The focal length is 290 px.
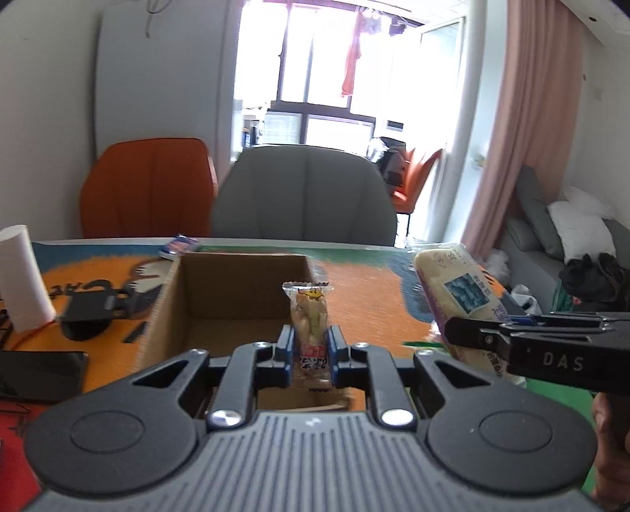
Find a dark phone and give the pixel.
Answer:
[39,370]

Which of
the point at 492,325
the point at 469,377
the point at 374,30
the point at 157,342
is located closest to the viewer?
the point at 469,377

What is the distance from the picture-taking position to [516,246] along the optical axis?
166.3 centimetres

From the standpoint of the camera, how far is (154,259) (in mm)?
470

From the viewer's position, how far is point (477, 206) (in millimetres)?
1737

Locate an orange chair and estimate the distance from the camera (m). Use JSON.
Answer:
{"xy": [145, 189], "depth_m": 0.778}

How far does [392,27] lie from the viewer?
214.3 cm

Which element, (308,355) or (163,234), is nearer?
(308,355)

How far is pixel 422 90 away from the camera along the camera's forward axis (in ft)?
6.493

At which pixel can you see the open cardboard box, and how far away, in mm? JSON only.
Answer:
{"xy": [236, 291], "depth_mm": 345}

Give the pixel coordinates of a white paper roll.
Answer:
(19, 275)

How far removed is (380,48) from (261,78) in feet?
4.209

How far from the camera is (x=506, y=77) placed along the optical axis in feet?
4.153

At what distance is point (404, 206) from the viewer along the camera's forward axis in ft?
6.305

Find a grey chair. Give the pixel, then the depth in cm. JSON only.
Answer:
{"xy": [303, 196], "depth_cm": 75.2}

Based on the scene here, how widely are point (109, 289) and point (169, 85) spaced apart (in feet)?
2.425

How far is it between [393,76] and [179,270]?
317.2 cm

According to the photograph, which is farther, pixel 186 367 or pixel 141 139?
pixel 141 139

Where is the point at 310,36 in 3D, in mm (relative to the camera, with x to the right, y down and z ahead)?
(-21, -2385, 2392)

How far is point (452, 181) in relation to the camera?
69.70 inches

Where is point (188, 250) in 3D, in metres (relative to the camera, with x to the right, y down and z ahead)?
(-0.218, -0.026, 0.485)

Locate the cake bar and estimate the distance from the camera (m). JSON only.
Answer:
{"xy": [456, 287], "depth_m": 0.189}

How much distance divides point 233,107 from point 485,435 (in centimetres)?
98.2
